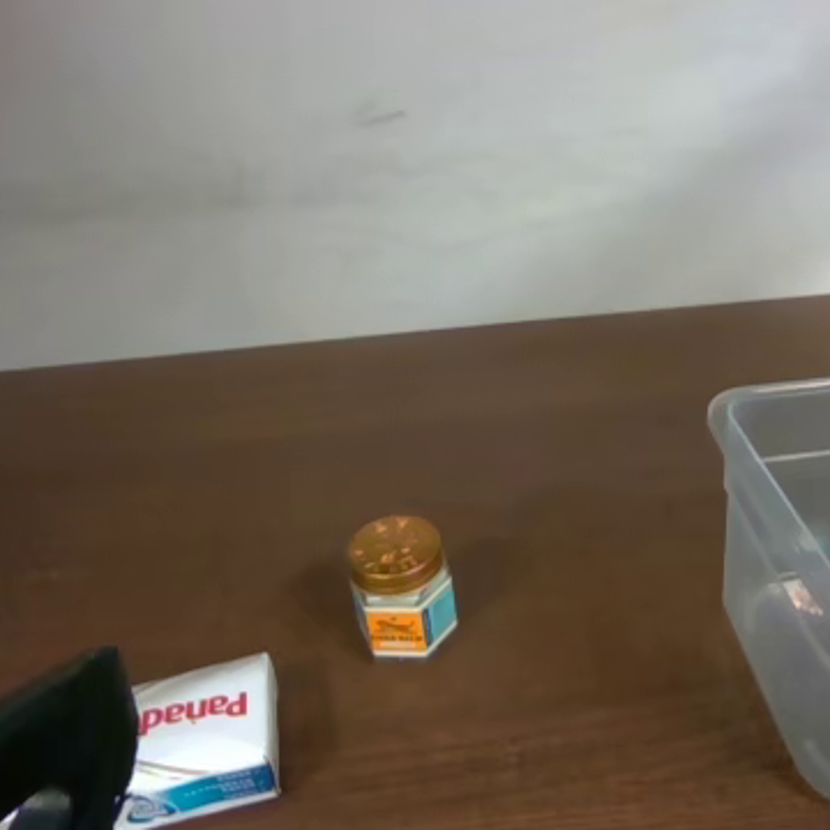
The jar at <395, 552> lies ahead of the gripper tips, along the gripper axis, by 17.3 cm.
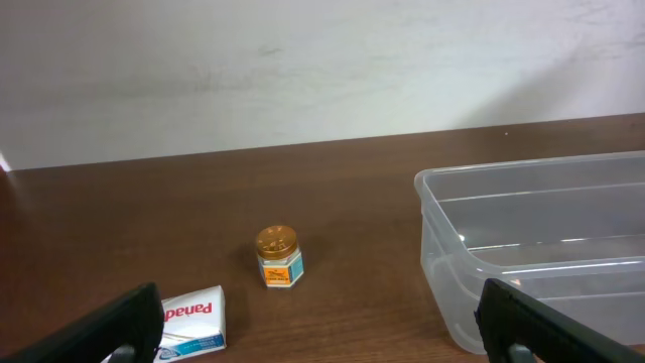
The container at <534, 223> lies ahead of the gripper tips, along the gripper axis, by 20.5 cm.
